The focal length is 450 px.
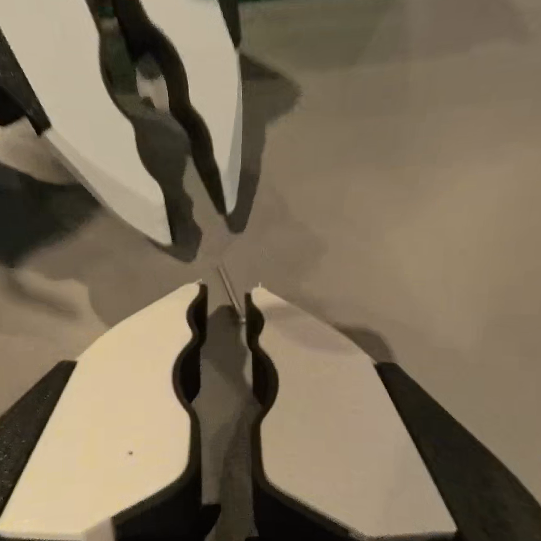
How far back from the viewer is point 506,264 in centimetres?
20.2

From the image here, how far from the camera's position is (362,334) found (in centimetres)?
18.2

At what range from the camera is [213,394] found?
0.166 m

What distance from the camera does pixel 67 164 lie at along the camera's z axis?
0.145 m

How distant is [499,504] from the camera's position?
6.6cm

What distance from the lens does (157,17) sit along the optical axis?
150 millimetres

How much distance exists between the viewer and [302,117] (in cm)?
25.3

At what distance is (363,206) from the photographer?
219 millimetres
